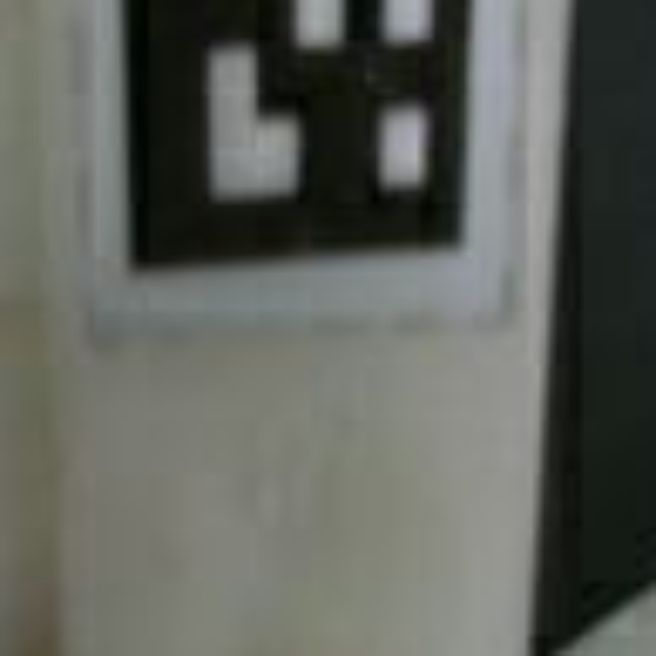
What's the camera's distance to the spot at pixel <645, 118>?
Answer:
~18.1 cm
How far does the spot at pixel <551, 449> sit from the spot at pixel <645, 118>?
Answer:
~3.6 cm
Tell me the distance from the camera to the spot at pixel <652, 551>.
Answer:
~20.0 cm
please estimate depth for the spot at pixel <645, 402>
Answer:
~19.3 cm
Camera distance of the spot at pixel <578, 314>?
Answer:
~18.8 cm
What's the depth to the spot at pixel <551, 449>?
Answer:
~19.3 cm
